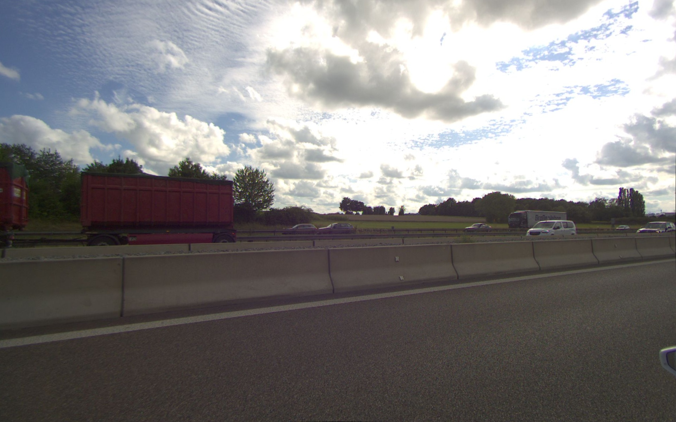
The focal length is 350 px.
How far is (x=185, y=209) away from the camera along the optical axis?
17.4 meters

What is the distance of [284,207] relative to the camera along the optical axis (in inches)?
2055

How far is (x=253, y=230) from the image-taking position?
19.1m

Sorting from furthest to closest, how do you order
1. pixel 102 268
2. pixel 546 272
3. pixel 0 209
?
pixel 0 209 → pixel 546 272 → pixel 102 268

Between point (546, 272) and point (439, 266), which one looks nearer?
point (439, 266)

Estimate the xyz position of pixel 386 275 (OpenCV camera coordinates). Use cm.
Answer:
(100, 129, 752)

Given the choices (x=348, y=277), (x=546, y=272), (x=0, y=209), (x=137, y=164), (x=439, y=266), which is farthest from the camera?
(x=137, y=164)

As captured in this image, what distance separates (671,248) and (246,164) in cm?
4645

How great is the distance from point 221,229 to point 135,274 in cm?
1357

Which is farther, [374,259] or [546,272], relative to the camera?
[546,272]

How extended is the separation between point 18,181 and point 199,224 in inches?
287

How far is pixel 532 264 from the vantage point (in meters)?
10.2

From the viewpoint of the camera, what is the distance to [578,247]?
39.0 feet

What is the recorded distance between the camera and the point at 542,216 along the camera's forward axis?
228ft

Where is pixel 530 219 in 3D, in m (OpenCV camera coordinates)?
(36.92, 1.12, 67.32)

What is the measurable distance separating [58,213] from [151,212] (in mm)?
3472

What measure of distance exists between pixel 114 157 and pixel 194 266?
150ft

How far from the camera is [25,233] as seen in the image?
14.4 metres

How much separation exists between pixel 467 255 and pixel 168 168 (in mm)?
44574

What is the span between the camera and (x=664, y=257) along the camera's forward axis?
9.58 m

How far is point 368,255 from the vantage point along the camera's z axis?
7.45 metres

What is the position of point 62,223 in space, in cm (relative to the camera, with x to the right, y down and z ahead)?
(-1200, 41, 1497)
